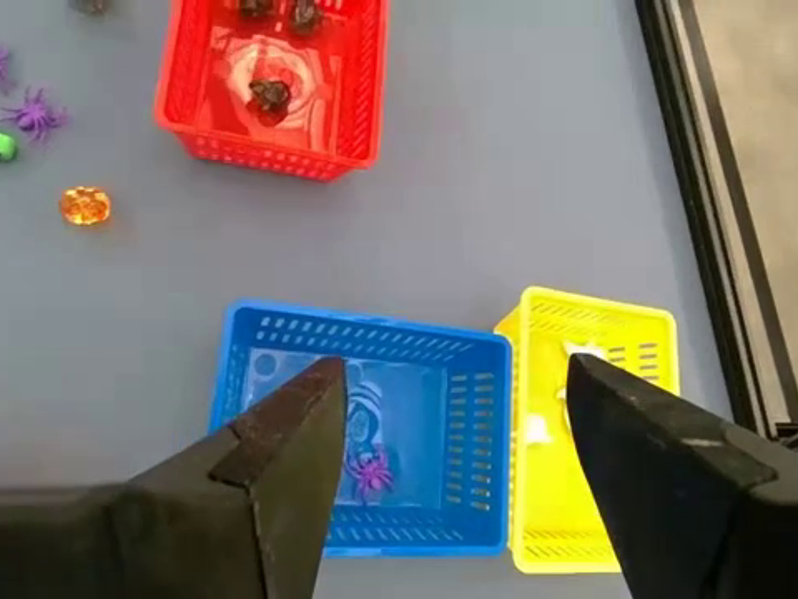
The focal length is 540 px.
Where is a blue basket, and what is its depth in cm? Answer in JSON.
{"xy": [376, 383], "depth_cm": 32.6}
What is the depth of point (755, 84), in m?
1.84
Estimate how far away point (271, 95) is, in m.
0.33
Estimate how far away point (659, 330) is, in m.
0.35
